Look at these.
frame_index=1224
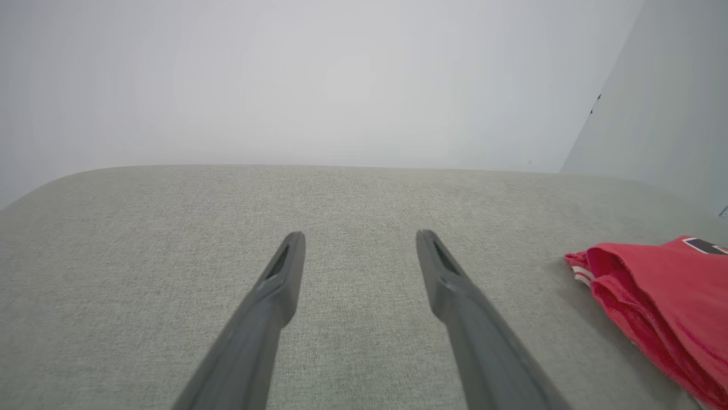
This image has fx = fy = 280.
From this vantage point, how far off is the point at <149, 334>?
approx. 7.3 in
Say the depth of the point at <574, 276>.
approx. 10.2 in
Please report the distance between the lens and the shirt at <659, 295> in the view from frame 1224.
approx. 7.5 in
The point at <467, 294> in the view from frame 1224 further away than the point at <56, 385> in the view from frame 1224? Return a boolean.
false
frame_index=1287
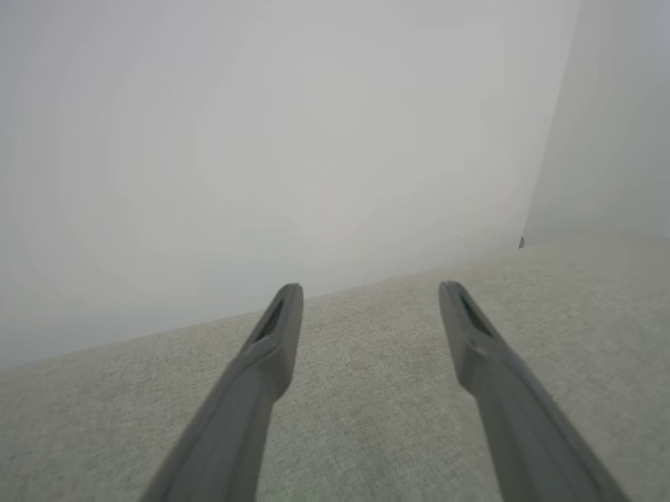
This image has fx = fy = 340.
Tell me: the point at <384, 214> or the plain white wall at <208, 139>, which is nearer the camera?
the plain white wall at <208, 139>
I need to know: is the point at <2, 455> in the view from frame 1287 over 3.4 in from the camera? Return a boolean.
true
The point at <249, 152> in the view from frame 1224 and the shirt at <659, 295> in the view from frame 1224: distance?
approx. 23.2 in
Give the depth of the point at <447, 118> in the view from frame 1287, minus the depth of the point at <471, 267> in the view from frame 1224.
7.6 in
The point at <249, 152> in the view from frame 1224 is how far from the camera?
approx. 22.0 in
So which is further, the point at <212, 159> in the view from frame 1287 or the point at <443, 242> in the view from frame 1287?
the point at <443, 242> in the view from frame 1287
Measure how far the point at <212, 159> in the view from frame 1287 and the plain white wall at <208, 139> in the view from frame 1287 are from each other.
approx. 0.7 in
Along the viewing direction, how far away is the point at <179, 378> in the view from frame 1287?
approx. 8.5 in
